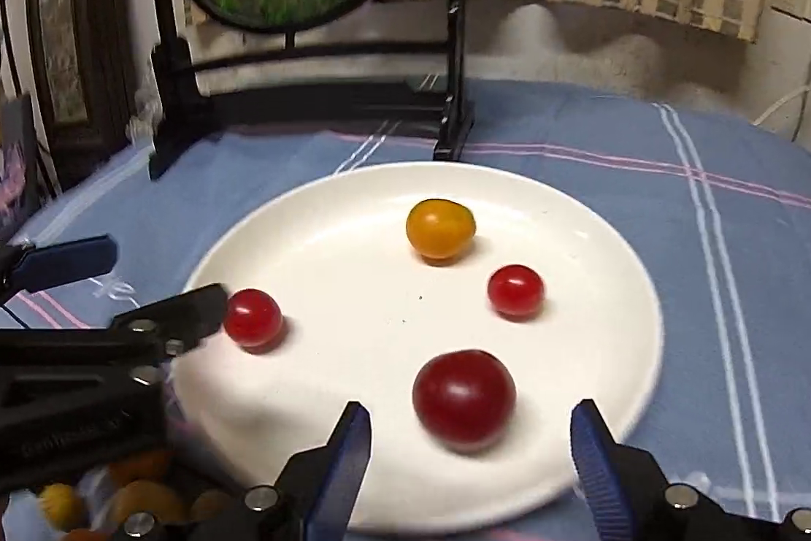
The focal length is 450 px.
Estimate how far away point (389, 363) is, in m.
0.22
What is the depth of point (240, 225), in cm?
25.7
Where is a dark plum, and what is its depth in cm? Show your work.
Location: (463, 399)
Endpoints: (423, 367), (506, 427)
Apparent span = √((506 - 423)² + (427 - 367)²) = 102 px
Physical span ≈ 4.0 cm
Depth = focal length · physical span / apparent span = 450 · 4.0 / 102 = 17.6 cm
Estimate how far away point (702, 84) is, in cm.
83.9
